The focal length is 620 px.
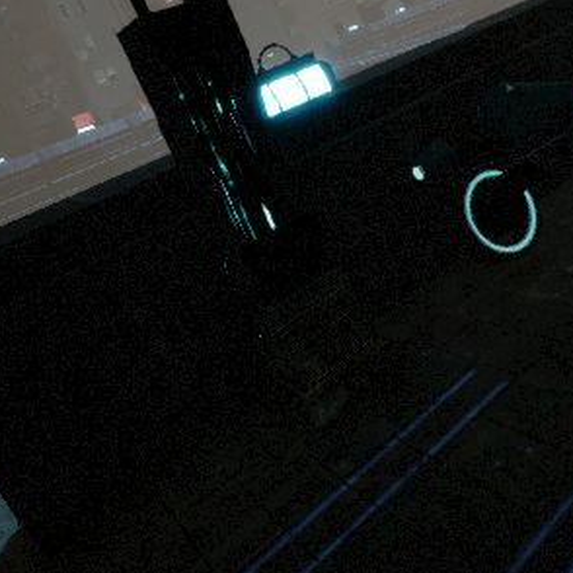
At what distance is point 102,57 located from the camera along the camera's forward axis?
55.5 metres

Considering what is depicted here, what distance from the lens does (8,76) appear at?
54312 mm

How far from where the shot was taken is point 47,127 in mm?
53288

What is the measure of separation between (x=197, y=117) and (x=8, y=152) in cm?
5269

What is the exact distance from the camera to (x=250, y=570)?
3.85m

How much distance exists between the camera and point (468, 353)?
464 centimetres

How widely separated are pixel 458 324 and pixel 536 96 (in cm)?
243

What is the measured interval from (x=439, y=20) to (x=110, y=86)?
30.6 m

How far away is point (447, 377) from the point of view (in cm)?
451

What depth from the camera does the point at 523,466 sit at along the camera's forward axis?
346cm

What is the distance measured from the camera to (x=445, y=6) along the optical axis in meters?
55.9

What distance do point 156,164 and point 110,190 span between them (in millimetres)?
606

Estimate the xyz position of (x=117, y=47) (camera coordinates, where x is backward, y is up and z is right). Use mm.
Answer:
(-55829, 21177, -14387)

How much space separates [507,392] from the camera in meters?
4.04

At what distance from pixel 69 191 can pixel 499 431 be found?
43.9m

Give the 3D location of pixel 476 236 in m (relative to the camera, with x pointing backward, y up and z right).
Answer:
(-5.27, 0.44, 1.67)

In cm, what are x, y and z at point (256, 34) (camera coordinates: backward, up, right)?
(-5921, 2466, -289)
